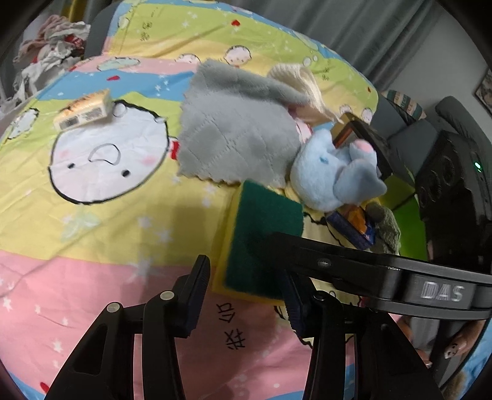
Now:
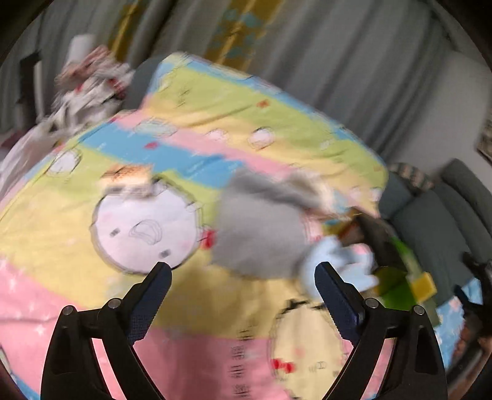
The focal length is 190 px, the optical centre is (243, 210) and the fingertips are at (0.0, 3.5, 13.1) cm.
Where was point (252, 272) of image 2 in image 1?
[232, 176]
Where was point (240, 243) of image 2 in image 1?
[212, 141]
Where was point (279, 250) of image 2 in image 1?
[265, 144]
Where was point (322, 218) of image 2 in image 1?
[311, 122]
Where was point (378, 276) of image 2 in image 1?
[385, 183]
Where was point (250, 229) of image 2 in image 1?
[224, 122]
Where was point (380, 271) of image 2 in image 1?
[386, 179]
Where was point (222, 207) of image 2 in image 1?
[187, 105]
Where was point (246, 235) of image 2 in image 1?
[220, 129]
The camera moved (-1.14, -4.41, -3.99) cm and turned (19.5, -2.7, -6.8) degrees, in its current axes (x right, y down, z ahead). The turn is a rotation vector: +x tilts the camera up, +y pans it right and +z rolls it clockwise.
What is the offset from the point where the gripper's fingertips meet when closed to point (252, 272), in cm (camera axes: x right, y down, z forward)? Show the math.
Same point in image 1: (232, 176)
Lens distortion: too large to triangulate
Estimated depth ≈ 20.7 cm
Right of the camera ≈ 1.0 cm
Down from the camera ≈ 7.0 cm
From the fingertips = (right, down, depth) - fingertips = (1.0, 7.0, 20.7) - (0.0, 3.5, 13.1) = (1.0, 3.5, 7.6) cm
Is that point where the fingertips would close? no
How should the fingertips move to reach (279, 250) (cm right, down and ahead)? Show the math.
Same point in image 1: (265, 144)
Lens distortion: too large to triangulate
Estimated depth ≈ 21.8 cm
Right of the camera = (x - centre x) × depth / focal length = (279 - 243) × 21.8 / 190 = 4.1 cm
Down from the camera = (y - centre y) × depth / focal length = (250 - 210) × 21.8 / 190 = 4.6 cm
From the fingertips = (right, down, depth) - fingertips = (4.1, 4.6, 21.8) - (0.0, 3.5, 13.1) = (4.1, 1.1, 8.7) cm
Is that point where the fingertips would close? no
